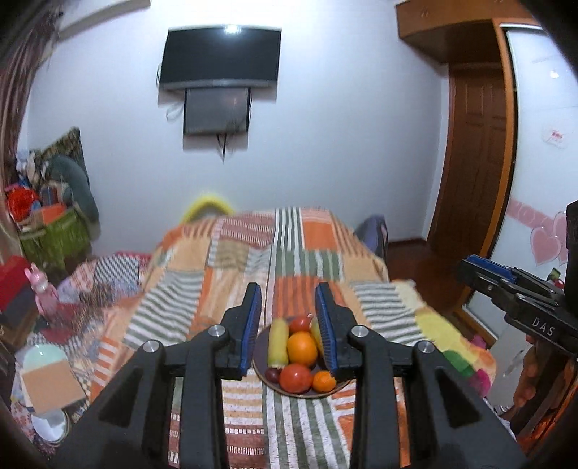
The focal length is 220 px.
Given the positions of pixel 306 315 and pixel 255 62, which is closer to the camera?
pixel 306 315

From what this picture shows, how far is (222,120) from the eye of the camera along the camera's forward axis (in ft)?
3.71

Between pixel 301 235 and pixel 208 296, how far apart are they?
0.39 metres

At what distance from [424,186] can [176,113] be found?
2.22m

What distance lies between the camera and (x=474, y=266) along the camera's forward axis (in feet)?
0.42

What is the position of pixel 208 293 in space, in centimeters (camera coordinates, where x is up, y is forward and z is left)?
(-14.7, 49.6, 19.7)

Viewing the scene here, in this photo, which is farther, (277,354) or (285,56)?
(285,56)

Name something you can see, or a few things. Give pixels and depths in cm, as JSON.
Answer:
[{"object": "striped patchwork bedspread", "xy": [231, 274], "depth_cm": 55.8}, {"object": "tomato", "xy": [294, 378], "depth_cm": 27.3}, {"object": "dark round plate", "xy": [271, 383], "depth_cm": 29.1}, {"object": "wooden door", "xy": [473, 169], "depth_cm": 142.4}, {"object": "small mandarin", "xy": [323, 381], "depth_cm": 27.5}, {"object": "large orange", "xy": [301, 348], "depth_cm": 31.9}]

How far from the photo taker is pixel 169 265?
556 millimetres

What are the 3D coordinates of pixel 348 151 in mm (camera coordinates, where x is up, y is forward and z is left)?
(603, 1523, -434)

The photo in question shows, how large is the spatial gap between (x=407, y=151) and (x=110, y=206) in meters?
2.39

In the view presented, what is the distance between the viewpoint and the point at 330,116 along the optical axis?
54.24 inches

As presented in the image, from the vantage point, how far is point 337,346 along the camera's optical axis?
0.07 meters

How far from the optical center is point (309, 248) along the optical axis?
70.1cm

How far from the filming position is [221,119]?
1129 mm

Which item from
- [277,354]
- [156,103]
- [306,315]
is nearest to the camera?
[277,354]

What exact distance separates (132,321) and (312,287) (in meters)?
0.43

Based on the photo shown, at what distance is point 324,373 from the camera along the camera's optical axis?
0.29 metres
